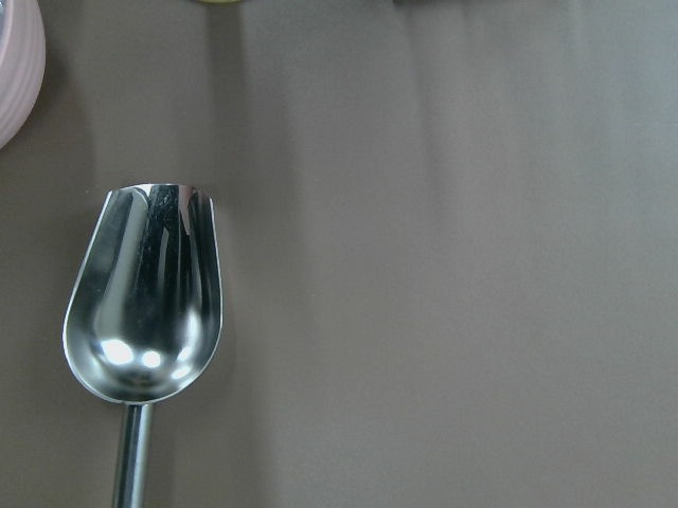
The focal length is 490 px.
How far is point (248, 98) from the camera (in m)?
0.361
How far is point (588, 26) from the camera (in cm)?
37.0
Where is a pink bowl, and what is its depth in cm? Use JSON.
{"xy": [22, 32], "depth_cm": 27.4}
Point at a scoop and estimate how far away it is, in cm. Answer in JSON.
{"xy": [142, 325], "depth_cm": 30.9}
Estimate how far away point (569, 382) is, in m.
0.355
